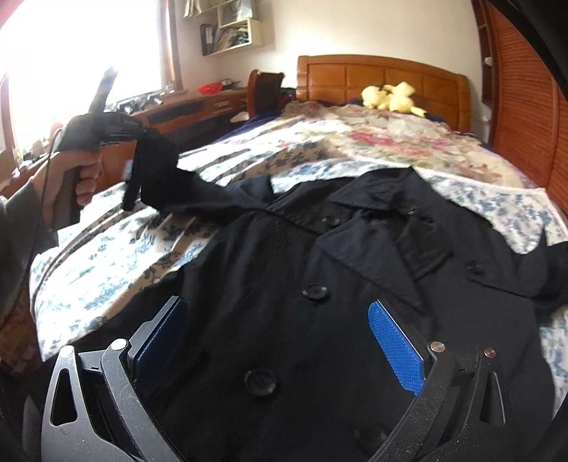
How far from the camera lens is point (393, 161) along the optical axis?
54.9cm

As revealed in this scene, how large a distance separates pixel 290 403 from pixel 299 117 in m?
1.338

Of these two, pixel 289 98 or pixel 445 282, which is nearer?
pixel 445 282

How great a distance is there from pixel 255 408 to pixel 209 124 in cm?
169.8

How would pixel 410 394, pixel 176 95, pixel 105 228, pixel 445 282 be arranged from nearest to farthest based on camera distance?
1. pixel 410 394
2. pixel 445 282
3. pixel 105 228
4. pixel 176 95

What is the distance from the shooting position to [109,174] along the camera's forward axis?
0.849m

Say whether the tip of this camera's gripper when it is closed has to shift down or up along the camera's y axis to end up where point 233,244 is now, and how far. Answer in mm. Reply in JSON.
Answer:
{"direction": "up", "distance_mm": 26}

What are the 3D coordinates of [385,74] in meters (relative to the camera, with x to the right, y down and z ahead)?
(0.833, -1.257, 1.202)

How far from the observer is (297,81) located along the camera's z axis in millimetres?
1534

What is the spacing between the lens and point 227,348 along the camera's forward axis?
162 millimetres

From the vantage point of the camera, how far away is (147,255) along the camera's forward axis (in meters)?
0.294

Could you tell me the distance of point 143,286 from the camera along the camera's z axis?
0.757ft

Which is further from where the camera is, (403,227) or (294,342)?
(403,227)

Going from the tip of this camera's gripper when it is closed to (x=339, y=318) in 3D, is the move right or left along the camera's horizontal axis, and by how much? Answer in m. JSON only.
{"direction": "right", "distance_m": 0.055}

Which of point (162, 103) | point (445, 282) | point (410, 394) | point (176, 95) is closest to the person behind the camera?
point (410, 394)

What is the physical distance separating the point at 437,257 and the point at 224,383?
0.925ft

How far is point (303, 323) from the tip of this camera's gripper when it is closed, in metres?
0.073

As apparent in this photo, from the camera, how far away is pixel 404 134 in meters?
0.931

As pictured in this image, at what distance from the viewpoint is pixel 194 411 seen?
0.362 feet

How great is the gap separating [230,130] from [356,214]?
1.336 meters

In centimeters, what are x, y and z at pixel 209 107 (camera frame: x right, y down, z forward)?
(-51.8, -95.9, 137.7)

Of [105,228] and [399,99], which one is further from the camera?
[399,99]

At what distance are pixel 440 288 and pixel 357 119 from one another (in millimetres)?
1264

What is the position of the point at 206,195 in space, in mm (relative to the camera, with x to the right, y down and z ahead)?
(-118, -66, 340)

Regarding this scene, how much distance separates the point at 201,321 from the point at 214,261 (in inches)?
3.12

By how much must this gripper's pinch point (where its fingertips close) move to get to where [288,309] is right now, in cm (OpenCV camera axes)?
(0.8, 3.3, 6.9)

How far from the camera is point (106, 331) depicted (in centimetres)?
14.7
